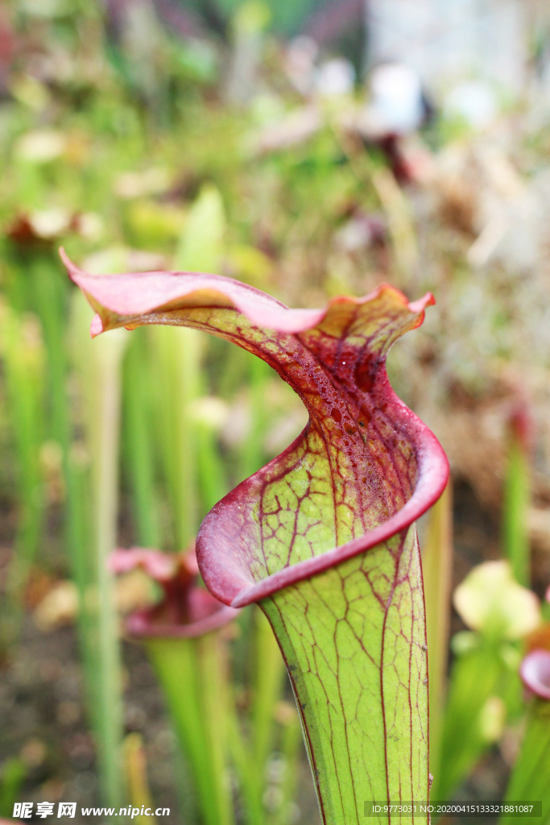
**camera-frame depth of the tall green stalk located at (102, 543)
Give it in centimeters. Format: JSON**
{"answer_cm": 47.2}

